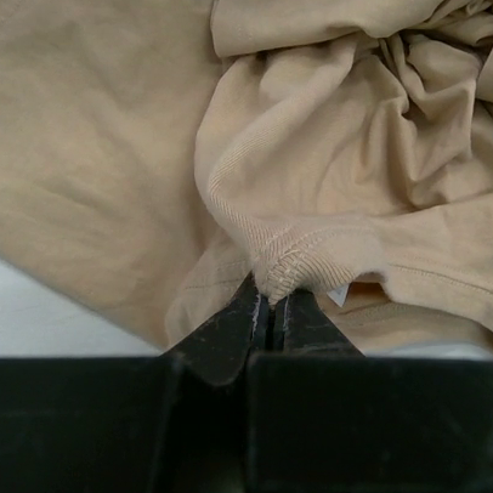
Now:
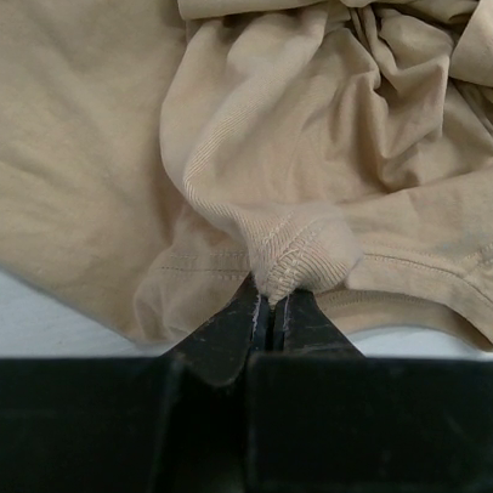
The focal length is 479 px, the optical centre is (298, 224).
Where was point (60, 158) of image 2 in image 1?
[108, 190]
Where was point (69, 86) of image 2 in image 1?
[117, 124]
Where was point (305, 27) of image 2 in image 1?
[334, 56]
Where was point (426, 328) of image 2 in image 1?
[462, 346]
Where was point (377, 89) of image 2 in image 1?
[405, 113]
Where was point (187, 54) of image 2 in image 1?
[220, 85]
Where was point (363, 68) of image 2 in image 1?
[391, 94]
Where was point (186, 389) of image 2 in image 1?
on the gripper
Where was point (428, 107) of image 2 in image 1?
[455, 129]
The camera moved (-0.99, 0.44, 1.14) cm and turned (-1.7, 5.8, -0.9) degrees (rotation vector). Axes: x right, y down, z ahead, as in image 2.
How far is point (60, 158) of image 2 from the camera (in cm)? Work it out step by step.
Match in image 1: (108, 190)
Lens distortion: small
Corrected for the turn = (108, 190) rotated by (1.7, -5.8, 0.9) degrees = (49, 170)
Disparity in y = 170 - 158 = 12 px
Pixels from centre = 170 - 224 = -54 px
Depth = (focal length * move down - pixels from centre * move ahead) / disparity = (479 * 0.44 - (-54) * 1.14) / 12 = (210.76 - (-61.56)) / 12 = 272.32 / 12 = 22.7 cm
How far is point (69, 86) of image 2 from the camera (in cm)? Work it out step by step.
Match in image 1: (117, 124)
Lens distortion: small
Corrected for the turn = (117, 124) rotated by (1.7, -5.8, 0.9) degrees = (59, 101)
Disparity in y = 101 - 86 = 15 px
Pixels from centre = 101 - 224 = -123 px
Depth = (focal length * move down - pixels from centre * move ahead) / disparity = (479 * 0.44 - (-123) * 1.14) / 15 = (210.76 - (-140.22)) / 15 = 350.98 / 15 = 23.4 cm
